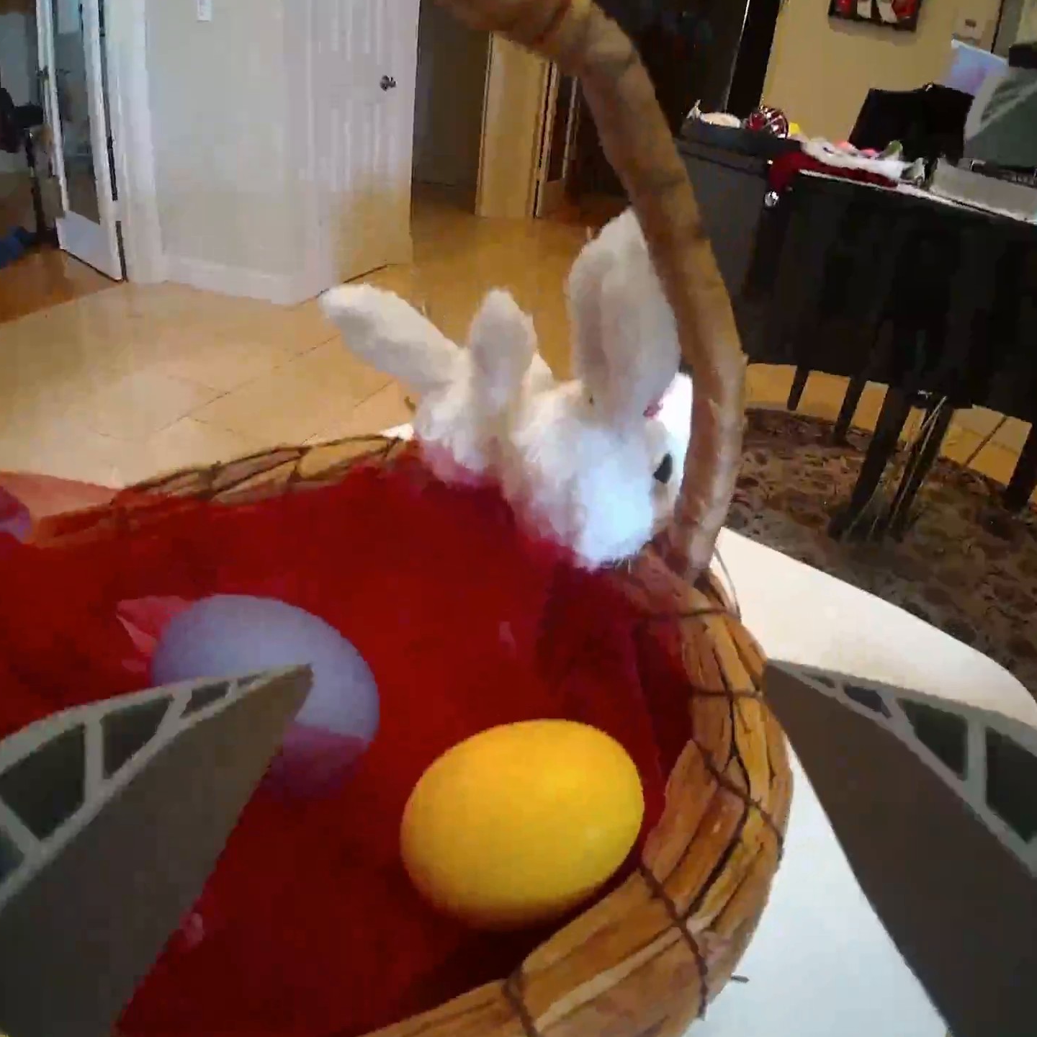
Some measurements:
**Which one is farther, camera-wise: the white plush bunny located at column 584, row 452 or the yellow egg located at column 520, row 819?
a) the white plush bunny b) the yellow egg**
a)

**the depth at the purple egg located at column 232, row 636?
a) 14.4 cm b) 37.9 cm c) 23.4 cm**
a)

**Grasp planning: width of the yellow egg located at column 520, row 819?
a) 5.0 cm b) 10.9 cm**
a)

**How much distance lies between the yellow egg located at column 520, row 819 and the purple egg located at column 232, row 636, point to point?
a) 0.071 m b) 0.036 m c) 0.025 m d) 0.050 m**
a)

